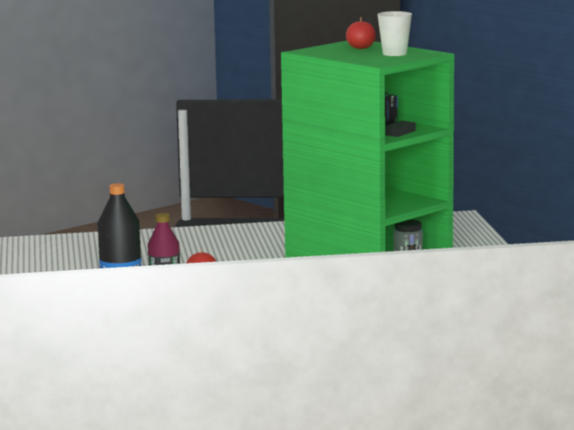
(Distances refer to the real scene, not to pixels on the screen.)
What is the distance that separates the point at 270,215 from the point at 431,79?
354.1 cm

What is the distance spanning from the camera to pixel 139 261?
3.652 m

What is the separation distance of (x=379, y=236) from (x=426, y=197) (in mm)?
225

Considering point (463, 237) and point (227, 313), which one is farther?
point (463, 237)

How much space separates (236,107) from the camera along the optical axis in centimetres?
553.2

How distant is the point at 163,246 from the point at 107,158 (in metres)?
3.627

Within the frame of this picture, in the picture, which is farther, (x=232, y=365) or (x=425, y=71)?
(x=425, y=71)

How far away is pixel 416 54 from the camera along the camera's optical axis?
12.711 feet

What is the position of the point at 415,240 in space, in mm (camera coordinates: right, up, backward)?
(288, -57, -3927)

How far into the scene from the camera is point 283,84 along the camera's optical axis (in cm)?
394.1

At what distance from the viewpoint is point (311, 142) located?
391.2cm

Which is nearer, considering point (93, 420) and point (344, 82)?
point (93, 420)

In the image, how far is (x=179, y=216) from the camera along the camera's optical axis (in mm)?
7420

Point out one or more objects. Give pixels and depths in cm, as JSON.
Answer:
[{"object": "block", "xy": [400, 128], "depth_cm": 383.3}]

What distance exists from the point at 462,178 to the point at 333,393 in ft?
11.026

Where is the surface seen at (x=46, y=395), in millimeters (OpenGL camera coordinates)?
(-445, -335, -3245)

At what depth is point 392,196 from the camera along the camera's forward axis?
4000 mm

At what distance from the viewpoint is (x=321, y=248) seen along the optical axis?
3956 mm
